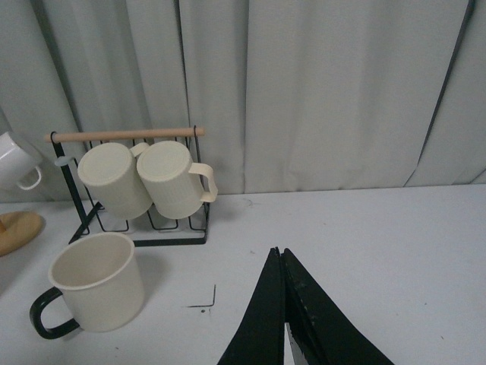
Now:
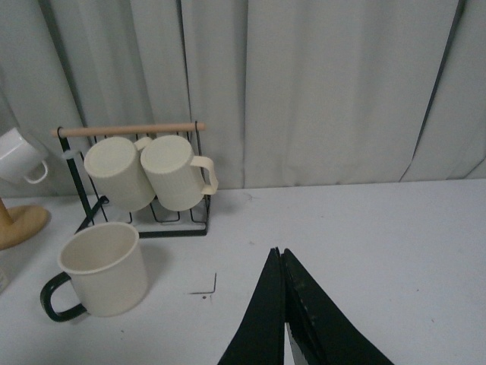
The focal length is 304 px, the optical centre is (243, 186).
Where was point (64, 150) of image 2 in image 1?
[58, 156]
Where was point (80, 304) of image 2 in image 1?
[73, 319]
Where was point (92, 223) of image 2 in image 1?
[87, 231]
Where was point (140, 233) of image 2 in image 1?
[137, 241]
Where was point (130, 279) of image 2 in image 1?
[125, 293]
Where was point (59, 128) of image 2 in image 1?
[53, 133]
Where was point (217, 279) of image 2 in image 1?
[216, 291]
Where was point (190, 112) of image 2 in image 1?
[189, 116]
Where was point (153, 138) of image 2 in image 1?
[150, 143]
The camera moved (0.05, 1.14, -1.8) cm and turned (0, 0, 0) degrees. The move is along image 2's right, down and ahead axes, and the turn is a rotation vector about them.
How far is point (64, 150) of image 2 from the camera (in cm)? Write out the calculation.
Same point in image 1: (58, 156)
Lens distortion: small
Corrected for the turn = (58, 156) rotated by (0, 0, 0) degrees = (58, 156)
Disparity in x = 58 - 64 = -6 px, too small to triangulate
Depth by eye ~ 49.2 cm
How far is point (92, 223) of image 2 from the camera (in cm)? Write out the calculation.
Same point in image 1: (87, 231)
Lens distortion: small
Corrected for the turn = (87, 231) rotated by (0, 0, 0) degrees = (87, 231)
Disparity in y = 231 - 223 = 8 px, too small to triangulate
Depth by eye ~ 54.8 cm
